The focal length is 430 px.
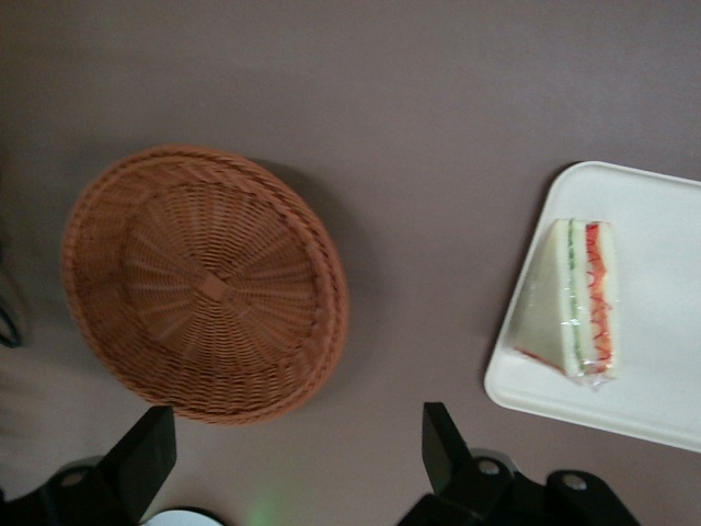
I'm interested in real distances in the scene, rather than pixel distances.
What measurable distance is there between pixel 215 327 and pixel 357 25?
1.085 ft

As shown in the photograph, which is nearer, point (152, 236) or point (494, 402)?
point (152, 236)

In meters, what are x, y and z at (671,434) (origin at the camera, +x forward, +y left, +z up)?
(0.457, -0.344, -0.179)

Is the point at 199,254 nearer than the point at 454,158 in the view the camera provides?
No

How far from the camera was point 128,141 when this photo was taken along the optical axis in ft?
1.400

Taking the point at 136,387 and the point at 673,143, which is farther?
the point at 136,387

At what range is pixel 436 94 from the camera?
37.8 cm

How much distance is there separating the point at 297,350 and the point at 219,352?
3.58 inches

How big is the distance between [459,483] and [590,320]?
0.987ft

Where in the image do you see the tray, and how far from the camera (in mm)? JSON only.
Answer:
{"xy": [646, 329], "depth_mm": 423}

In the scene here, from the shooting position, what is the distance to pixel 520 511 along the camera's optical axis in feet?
0.326

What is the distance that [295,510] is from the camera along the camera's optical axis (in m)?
0.561

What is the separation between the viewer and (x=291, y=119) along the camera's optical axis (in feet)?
1.312

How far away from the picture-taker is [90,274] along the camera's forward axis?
0.436 meters

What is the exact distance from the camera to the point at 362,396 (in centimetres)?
49.1

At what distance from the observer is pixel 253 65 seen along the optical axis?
1.274 ft

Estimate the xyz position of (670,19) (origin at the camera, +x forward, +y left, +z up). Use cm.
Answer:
(33.9, -25.3, 19.9)

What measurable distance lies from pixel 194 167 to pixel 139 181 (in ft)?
0.192
